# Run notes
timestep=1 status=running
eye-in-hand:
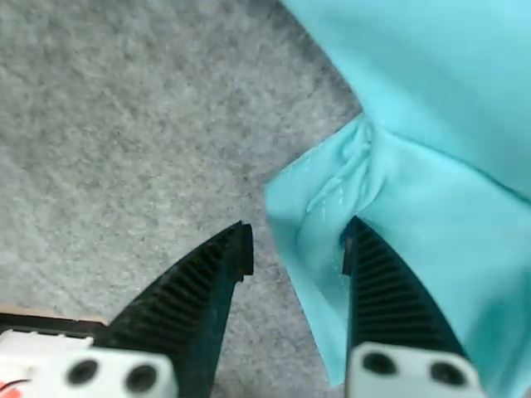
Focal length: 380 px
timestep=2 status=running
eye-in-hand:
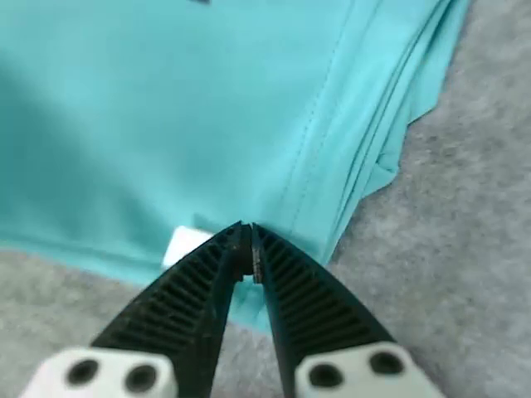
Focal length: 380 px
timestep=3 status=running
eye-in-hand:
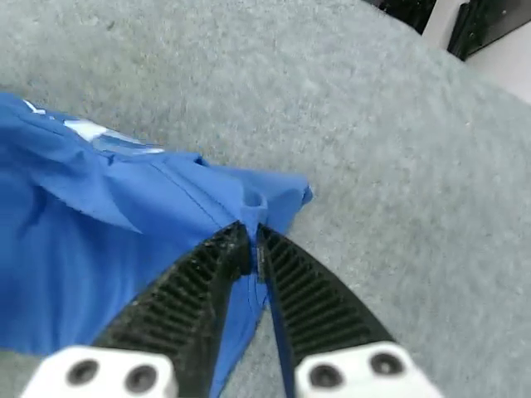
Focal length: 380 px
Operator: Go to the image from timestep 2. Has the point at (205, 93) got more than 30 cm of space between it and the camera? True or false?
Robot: False.
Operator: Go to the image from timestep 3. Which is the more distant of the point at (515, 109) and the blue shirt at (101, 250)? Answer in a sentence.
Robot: It would be the point at (515, 109).
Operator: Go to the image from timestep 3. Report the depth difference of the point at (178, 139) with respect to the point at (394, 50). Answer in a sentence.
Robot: That's about -5.7 cm.
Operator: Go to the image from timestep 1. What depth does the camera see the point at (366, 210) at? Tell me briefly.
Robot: Somewhere near 12.1 cm.
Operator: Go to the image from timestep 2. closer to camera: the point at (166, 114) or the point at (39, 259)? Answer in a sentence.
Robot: That's the point at (166, 114).
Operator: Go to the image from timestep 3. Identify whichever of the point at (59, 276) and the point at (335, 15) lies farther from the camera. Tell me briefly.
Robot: Probably the point at (335, 15).
